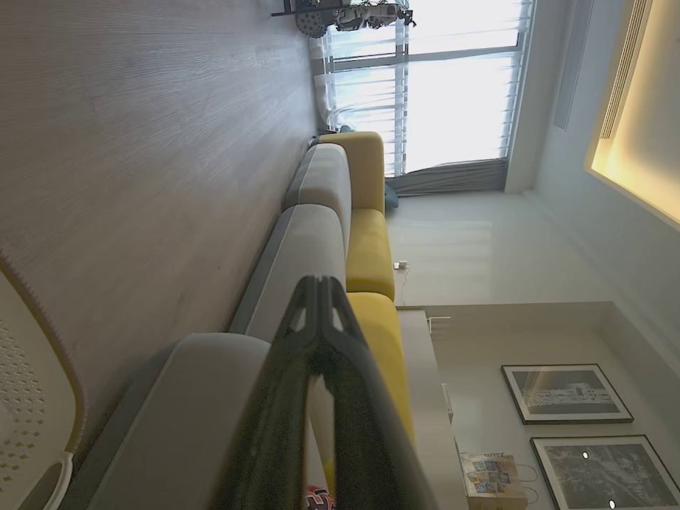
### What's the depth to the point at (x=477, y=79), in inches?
143.3 in.

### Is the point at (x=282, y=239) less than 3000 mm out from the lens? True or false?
True.

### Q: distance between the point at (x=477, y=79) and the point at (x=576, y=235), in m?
1.890 m.

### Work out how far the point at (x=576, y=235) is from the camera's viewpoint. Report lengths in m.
3.440 m.

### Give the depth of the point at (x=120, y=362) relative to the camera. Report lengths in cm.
66.5 cm.

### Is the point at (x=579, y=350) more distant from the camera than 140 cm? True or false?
True.

